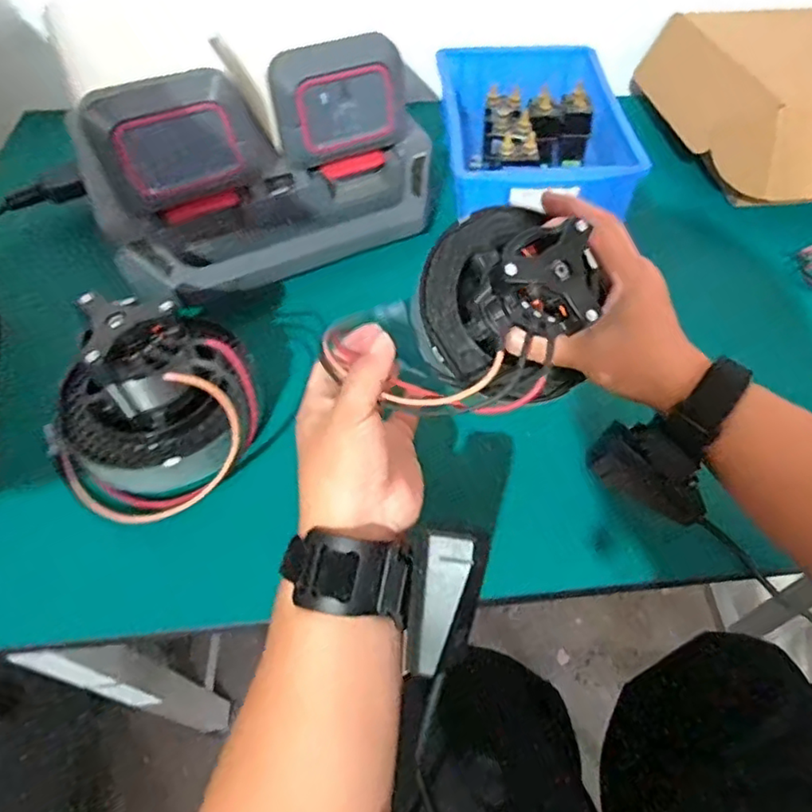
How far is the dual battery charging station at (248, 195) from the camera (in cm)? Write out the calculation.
Endpoints: (93, 214), (429, 137)
Physical span ≈ 28.0 cm
Span in the image = √((429 - 93)² + (214 - 137)²) = 345 px
Focal length ≈ 600 px
Depth = focal length × physical span / span in the image = 600 × 28.0 / 345 = 48.7 cm
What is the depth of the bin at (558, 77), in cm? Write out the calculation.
Endpoints: (449, 160), (650, 160)
Physical span ≈ 20.5 cm
Span in the image = 650 - 449 = 201 px
Depth = focal length × physical span / span in the image = 600 × 20.5 / 201 = 61.2 cm
